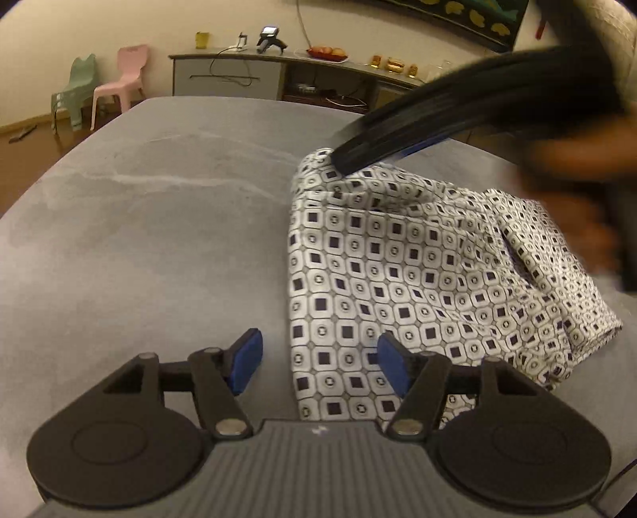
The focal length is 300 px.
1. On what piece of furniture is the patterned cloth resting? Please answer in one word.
Table
2. The point at (259, 295) and the point at (200, 170): which one is nearer to the camera? Reply in plain English.
Going with the point at (259, 295).
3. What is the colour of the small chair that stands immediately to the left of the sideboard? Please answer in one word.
Pink
4. Estimate, in the real 3D scene, the distance from the grey table near (159, 247) to the long sideboard near (279, 76). Use cm. Reply in plain English.
About 140.2cm apart.
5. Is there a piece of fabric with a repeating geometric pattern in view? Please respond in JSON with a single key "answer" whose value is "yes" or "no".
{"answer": "yes"}
